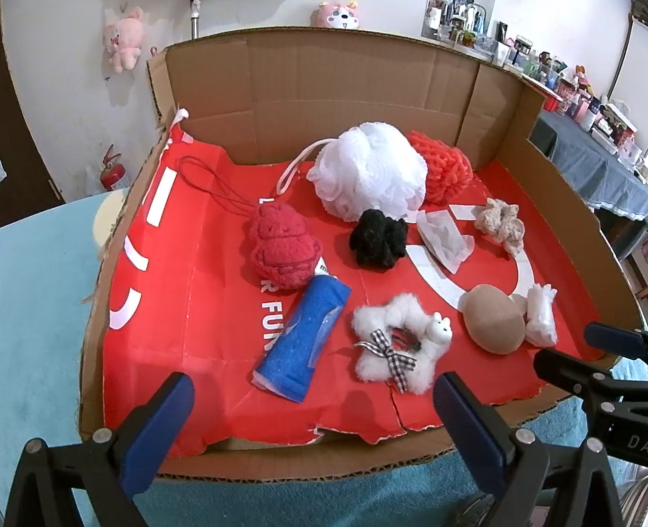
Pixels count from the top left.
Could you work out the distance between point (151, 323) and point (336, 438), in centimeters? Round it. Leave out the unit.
12
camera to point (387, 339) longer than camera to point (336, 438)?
Yes
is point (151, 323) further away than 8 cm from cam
Yes
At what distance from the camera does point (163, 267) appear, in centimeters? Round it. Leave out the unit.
16
